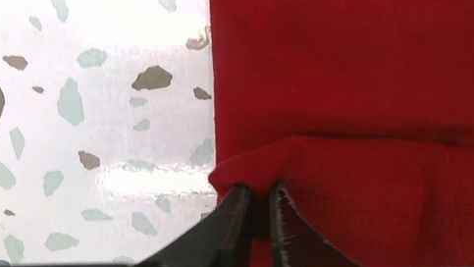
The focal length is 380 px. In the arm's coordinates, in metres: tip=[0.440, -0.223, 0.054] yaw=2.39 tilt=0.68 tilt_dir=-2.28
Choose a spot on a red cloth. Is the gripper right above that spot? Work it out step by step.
Red cloth: at (400, 29)
Going straight down, the gripper lands at: (262, 185)
Offset right in the image ≈ 0.056 m
Offset up in the image ≈ 0.063 m
Image right, in the arm's axes = (cos(yaw), sin(yaw)) = (cos(2.39), sin(2.39)) = (-0.731, 0.683)
Image up, in the arm's axes = (-sin(yaw), cos(yaw)) = (-0.683, -0.731)
Move = offset right · image right + offset up · image up = 0.056 · (-0.731, 0.683) + 0.063 · (-0.683, -0.731) = (-0.084, -0.008) m
New position = tip + move = (0.440, -0.223) + (-0.084, -0.008) = (0.356, -0.231) m
Distance to move = √((-0.084)² + (-0.008)²) = 0.084 m
Lined up (within 0.02 m)? 0.084 ≥ 0.02, so no
